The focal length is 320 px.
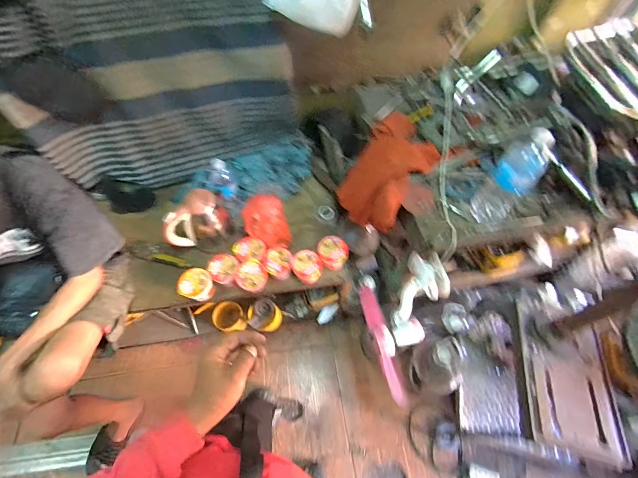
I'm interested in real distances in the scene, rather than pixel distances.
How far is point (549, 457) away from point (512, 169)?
914 mm

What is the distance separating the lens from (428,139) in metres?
0.88

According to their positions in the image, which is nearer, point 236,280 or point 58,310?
point 58,310

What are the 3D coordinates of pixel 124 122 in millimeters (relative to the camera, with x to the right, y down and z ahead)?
(-625, -377, 1020)

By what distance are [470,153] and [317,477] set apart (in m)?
1.14

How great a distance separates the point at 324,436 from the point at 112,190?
3.854 feet

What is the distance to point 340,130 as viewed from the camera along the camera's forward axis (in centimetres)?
122.8

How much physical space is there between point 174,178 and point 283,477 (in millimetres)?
1059

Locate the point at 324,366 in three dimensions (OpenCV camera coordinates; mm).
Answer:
(21, 527, 1306)

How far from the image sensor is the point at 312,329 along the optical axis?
136.8 centimetres

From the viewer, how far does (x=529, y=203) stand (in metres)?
0.83

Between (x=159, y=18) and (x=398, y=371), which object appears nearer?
(x=159, y=18)

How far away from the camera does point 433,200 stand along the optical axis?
2.683ft

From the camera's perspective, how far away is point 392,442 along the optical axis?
3.799 feet

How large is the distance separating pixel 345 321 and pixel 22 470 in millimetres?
1188

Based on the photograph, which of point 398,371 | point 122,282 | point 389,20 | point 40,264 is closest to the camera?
point 40,264

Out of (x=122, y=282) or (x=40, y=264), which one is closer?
(x=40, y=264)

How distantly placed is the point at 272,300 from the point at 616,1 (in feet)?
4.79

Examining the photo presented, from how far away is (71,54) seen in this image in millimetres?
834

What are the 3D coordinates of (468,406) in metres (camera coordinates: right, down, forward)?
(0.486, 0.543, 1.027)

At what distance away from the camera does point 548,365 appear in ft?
2.83

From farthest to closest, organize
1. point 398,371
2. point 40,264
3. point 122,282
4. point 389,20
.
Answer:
point 398,371
point 389,20
point 122,282
point 40,264

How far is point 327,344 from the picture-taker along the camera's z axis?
1348 millimetres
